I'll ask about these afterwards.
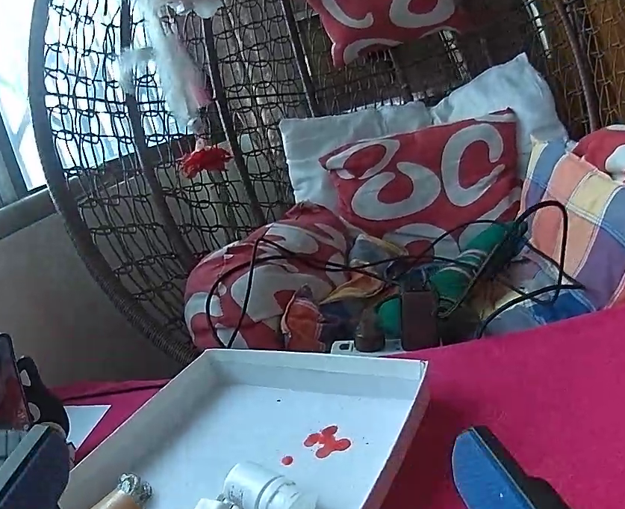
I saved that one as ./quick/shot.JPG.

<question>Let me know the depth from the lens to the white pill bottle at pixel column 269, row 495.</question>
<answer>272 mm</answer>
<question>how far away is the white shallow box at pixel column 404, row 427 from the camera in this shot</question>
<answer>297 mm</answer>
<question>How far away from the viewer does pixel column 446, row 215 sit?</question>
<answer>776 mm</answer>
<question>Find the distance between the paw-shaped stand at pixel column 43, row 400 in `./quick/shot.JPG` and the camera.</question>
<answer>403 mm</answer>
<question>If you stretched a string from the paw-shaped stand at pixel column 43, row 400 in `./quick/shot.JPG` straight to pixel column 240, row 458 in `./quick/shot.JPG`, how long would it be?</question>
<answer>226 mm</answer>
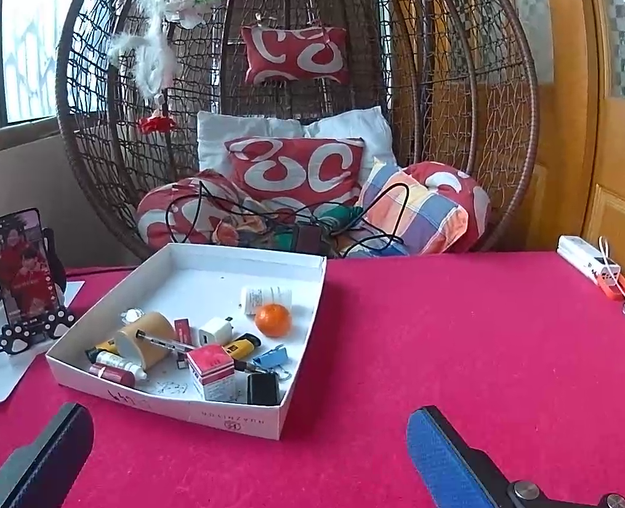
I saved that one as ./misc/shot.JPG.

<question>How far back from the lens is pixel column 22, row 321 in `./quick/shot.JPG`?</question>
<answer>598 mm</answer>
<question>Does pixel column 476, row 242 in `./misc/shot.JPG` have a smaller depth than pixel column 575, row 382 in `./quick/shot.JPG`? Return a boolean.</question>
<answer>false</answer>
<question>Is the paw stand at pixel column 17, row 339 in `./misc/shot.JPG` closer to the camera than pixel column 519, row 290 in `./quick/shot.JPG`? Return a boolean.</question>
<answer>true</answer>
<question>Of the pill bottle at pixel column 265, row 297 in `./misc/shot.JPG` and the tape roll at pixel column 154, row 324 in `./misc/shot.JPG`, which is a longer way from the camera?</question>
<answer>the pill bottle</answer>
